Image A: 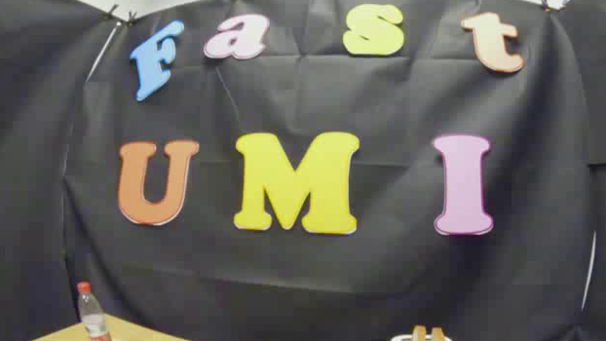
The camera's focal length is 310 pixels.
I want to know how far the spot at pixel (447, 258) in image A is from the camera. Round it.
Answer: Its depth is about 73 cm.
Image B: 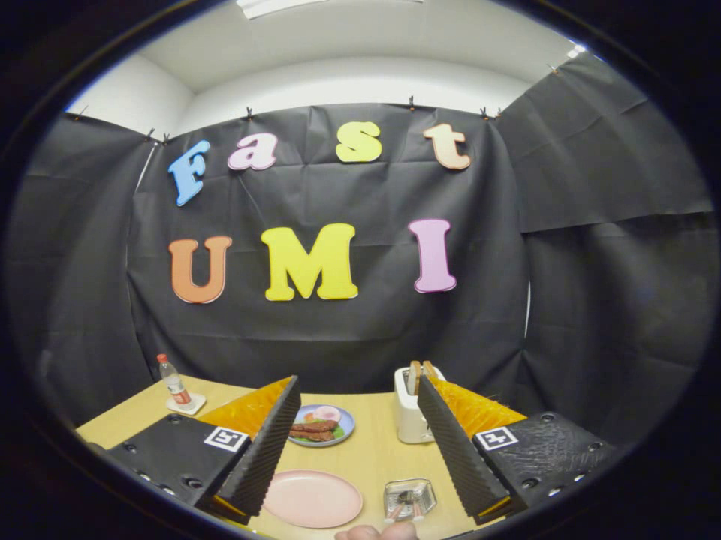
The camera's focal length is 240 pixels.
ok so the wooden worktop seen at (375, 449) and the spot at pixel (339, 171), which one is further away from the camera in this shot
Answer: The spot at pixel (339, 171) sits farther back.
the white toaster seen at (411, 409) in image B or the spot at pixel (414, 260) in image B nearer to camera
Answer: Should be the white toaster seen at (411, 409) in image B.
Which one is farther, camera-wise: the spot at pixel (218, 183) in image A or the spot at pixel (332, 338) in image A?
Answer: The more distant is the spot at pixel (218, 183) in image A.
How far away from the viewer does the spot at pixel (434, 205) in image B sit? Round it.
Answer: Somewhere near 91 cm.
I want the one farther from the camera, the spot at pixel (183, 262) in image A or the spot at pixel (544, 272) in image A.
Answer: The spot at pixel (183, 262) in image A, it's more distant.
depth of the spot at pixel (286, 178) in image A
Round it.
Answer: Somewhere near 87 cm.
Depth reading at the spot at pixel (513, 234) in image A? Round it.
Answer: About 70 cm from the camera.
